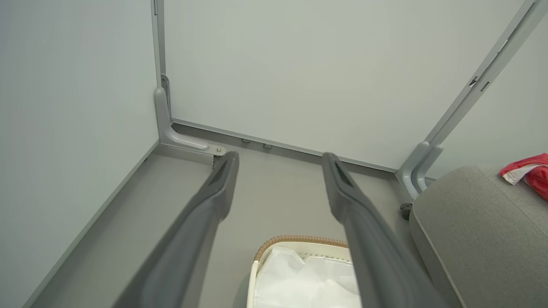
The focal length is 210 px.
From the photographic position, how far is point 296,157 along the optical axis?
3.118 feet

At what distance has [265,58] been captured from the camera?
25.95 inches

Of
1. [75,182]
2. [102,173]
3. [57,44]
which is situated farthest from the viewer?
[102,173]

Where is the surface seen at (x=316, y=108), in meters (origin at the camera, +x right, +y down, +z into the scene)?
(0.151, -0.200, 0.751)

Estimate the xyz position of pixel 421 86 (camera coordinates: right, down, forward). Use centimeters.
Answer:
(49.4, -25.7, 67.7)

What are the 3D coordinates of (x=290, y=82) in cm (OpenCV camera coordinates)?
(5.4, -27.4, 69.9)

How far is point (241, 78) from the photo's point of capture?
0.703 metres

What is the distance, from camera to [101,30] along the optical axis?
35.7 centimetres

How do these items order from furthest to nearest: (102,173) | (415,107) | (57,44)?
(415,107) → (102,173) → (57,44)

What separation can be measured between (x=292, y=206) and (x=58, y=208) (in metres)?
0.592

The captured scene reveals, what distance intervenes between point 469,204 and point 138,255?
830 millimetres

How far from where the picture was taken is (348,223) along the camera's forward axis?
3.29 inches

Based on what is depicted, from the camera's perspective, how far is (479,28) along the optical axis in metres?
0.557

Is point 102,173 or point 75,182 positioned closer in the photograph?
point 75,182

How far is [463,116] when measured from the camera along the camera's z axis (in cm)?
72.6

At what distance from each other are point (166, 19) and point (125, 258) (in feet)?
2.220

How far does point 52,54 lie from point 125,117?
22.2cm

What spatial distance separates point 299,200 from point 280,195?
0.072 meters

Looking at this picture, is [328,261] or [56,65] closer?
[56,65]

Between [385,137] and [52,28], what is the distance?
0.931 meters

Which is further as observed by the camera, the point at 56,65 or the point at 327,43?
the point at 327,43

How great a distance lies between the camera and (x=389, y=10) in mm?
556

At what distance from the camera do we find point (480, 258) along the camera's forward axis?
438 millimetres
